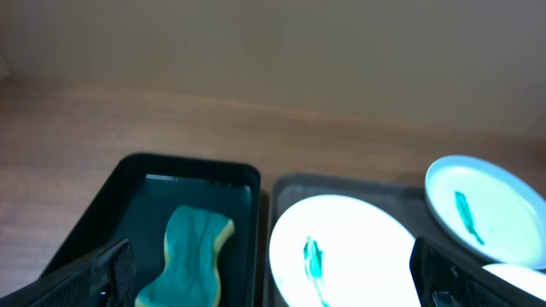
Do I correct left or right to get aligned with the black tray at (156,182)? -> Left
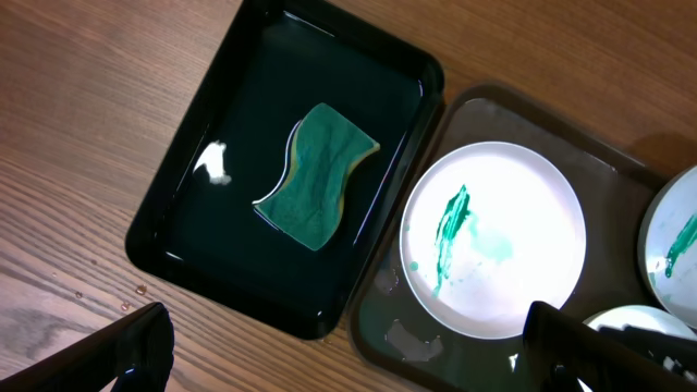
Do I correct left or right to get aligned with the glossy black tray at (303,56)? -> Left
